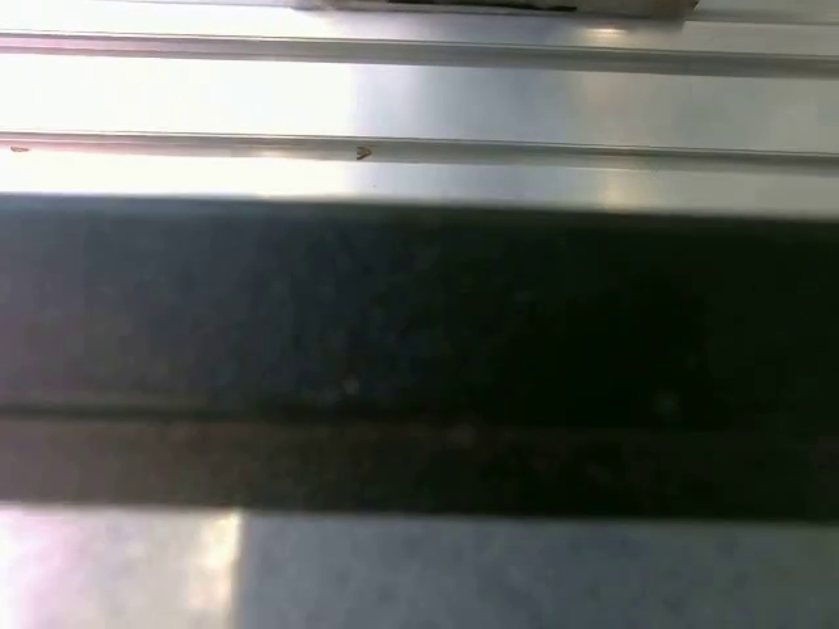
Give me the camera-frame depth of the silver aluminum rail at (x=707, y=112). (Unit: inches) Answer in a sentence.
Looking through the camera, the silver aluminum rail at (x=707, y=112) is about 8.0 in away.
